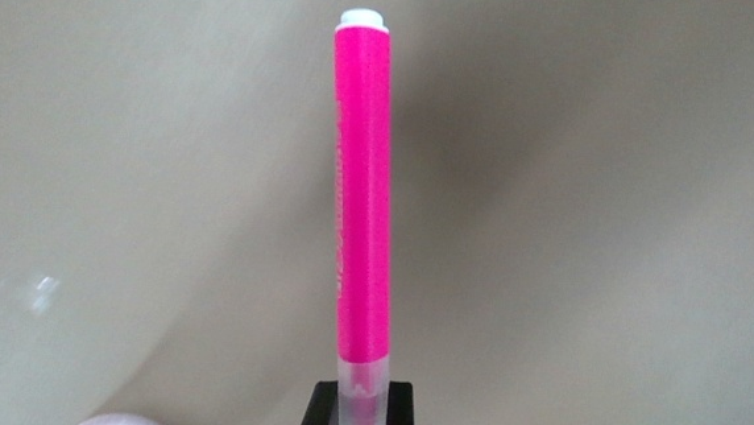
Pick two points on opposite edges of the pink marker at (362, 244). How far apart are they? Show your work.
Physical size ~ 1.3 cm
Edge pixels: (338, 244), (388, 244)
Size in the image = 388 - 338 = 50 px
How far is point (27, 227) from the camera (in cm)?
29.2
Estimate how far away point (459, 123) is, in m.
0.295
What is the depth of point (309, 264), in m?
0.320
